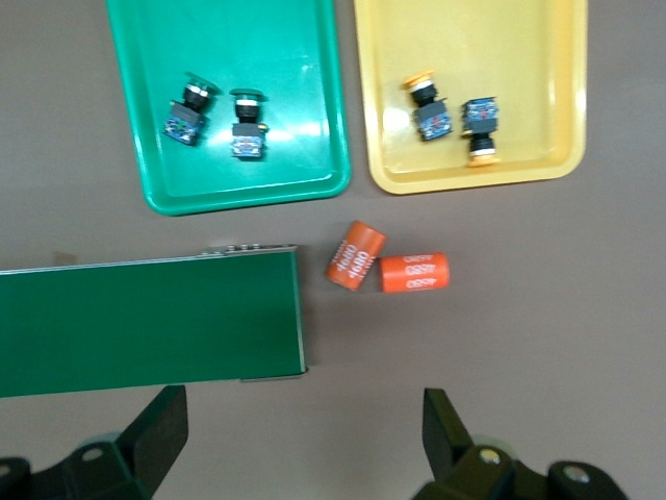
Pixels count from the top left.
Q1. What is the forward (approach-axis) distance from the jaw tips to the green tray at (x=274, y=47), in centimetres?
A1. 35.2 centimetres.

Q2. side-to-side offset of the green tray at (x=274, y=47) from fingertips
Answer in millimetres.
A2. Left by 60 millimetres.

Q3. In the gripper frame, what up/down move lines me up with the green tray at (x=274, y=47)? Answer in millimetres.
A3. Up by 267 millimetres.

